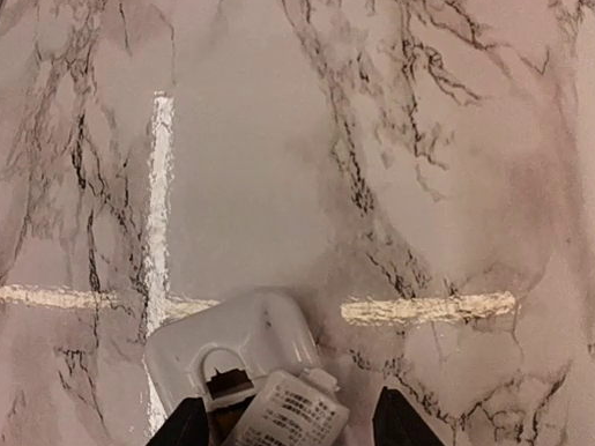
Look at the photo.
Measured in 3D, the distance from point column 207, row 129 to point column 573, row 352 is 6 in.
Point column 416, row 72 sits 5 in from the camera.
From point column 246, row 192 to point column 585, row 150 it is 5 in.
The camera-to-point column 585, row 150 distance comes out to 5 in.
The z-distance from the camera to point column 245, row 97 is 5 in.
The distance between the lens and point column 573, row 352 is 5 in.
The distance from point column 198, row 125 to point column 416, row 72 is 3 in.
